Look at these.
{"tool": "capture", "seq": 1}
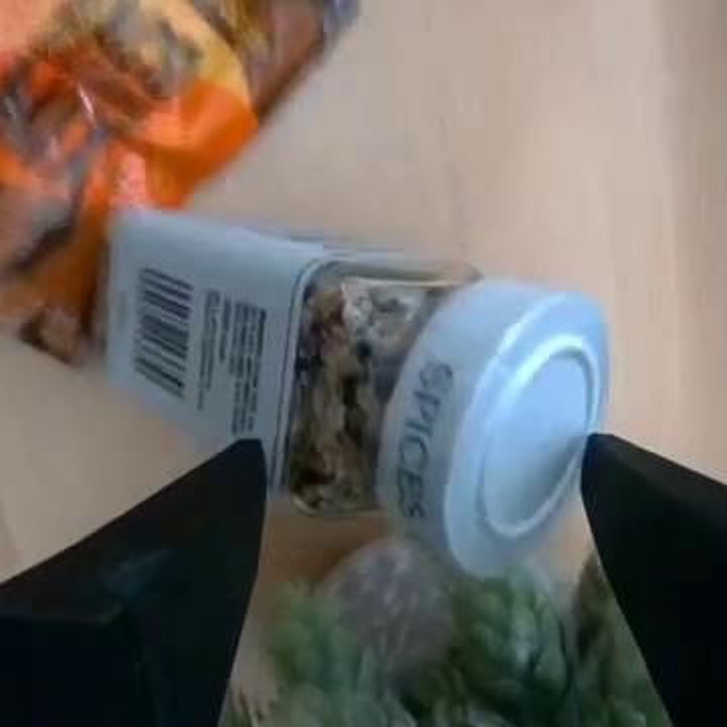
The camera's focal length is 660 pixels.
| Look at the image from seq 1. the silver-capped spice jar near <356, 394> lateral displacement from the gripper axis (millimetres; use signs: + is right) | -10 |
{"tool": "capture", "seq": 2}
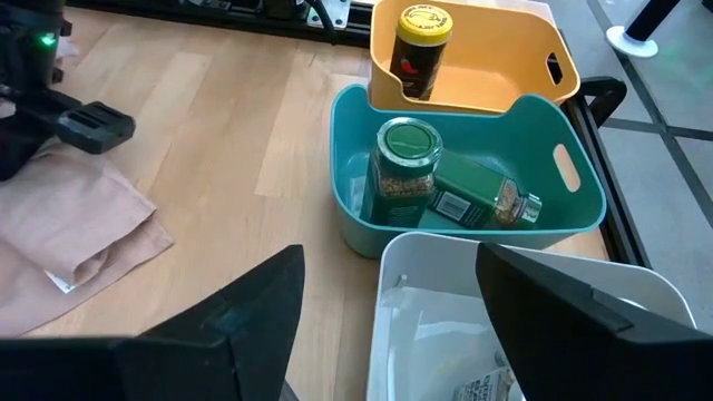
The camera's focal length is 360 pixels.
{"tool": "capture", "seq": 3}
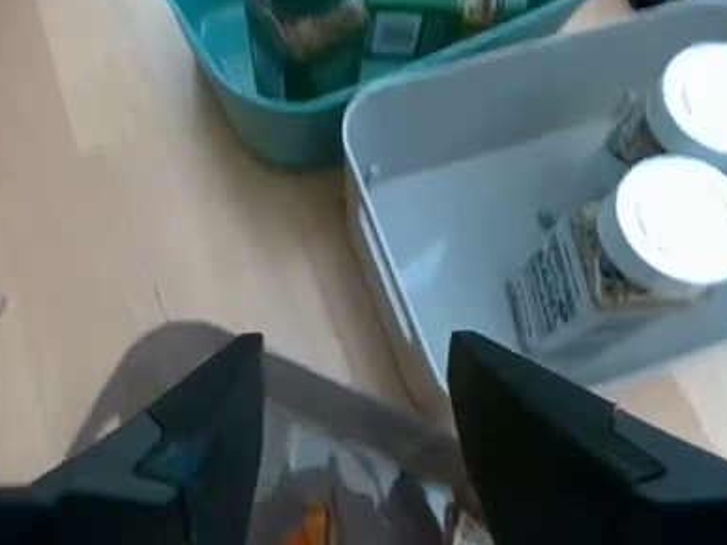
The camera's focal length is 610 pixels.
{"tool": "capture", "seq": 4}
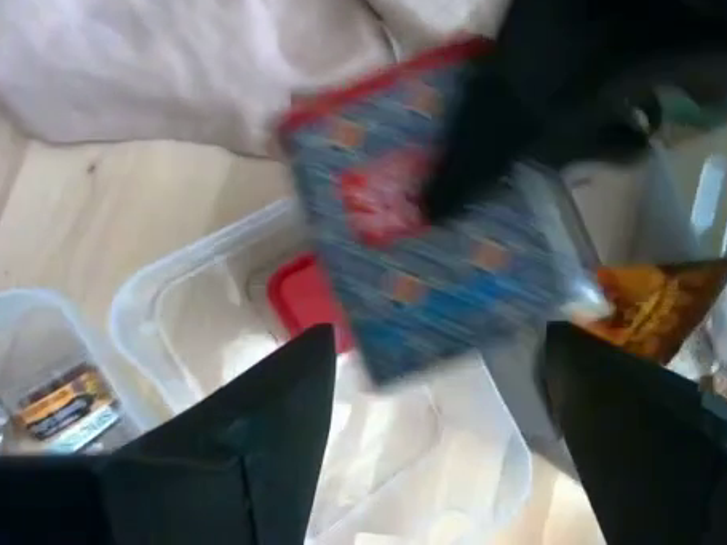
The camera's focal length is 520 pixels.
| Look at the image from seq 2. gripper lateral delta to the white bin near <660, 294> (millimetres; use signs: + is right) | 189 |
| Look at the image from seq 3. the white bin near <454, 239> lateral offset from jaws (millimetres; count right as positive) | 67 |
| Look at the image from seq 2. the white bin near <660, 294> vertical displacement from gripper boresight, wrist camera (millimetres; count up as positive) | -85 |
